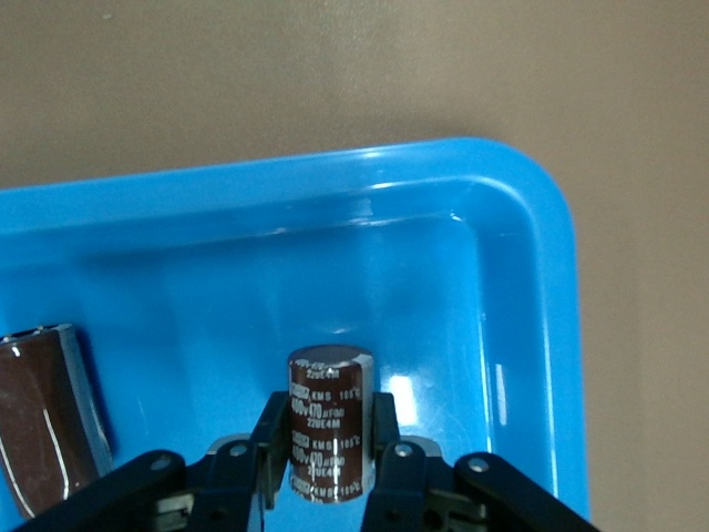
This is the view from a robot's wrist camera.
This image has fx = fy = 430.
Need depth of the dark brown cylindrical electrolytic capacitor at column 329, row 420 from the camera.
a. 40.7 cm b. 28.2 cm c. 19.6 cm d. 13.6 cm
d. 13.6 cm

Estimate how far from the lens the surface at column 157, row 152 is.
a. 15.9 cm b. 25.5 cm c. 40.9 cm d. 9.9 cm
a. 15.9 cm

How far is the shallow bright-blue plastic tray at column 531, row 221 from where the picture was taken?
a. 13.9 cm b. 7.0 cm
a. 13.9 cm

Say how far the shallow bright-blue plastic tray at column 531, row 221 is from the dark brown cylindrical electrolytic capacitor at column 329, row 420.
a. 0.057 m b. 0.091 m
b. 0.091 m

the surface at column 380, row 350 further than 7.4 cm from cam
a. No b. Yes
b. Yes

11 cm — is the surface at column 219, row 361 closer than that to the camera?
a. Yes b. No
b. No

